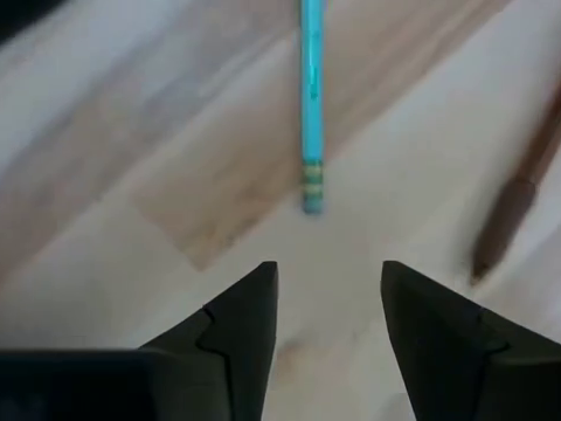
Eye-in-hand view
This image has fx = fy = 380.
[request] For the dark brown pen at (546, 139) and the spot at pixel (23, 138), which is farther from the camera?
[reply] the dark brown pen at (546, 139)
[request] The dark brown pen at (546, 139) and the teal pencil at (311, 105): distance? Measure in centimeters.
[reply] around 10.2 cm
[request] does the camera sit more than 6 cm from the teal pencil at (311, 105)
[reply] yes
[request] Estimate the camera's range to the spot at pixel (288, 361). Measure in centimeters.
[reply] around 15.4 cm
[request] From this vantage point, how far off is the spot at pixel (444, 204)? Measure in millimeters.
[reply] around 152 mm
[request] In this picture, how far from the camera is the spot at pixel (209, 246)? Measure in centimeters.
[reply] around 14.4 cm
